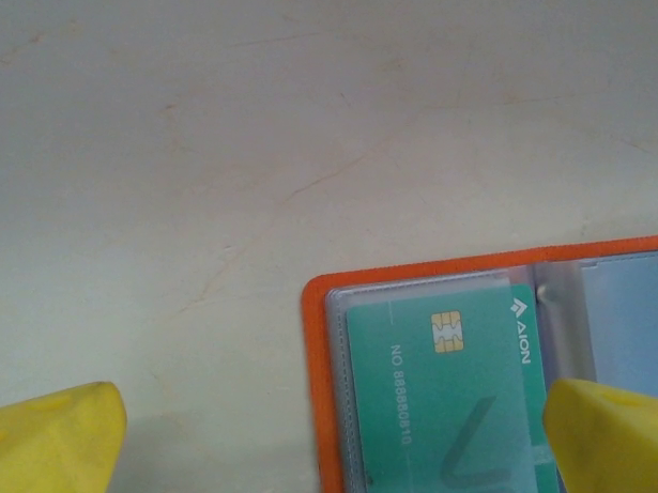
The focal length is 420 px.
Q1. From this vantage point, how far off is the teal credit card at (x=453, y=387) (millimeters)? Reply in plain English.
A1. In camera coordinates, the teal credit card at (x=453, y=387) has a depth of 116 millimeters.

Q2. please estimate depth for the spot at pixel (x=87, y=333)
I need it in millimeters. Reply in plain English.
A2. The spot at pixel (x=87, y=333) is at a depth of 118 millimeters.

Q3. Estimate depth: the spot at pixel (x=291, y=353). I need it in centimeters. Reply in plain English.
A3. Relative to the camera, the spot at pixel (x=291, y=353) sits at a depth of 12.4 centimeters.

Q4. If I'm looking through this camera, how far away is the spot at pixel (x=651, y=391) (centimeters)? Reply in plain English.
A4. In camera coordinates, the spot at pixel (x=651, y=391) has a depth of 12.4 centimeters.

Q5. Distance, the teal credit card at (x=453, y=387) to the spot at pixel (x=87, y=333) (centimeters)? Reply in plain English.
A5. A string stretched from the teal credit card at (x=453, y=387) to the spot at pixel (x=87, y=333) would measure 10.4 centimeters.

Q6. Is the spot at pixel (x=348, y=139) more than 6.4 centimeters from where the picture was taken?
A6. Yep

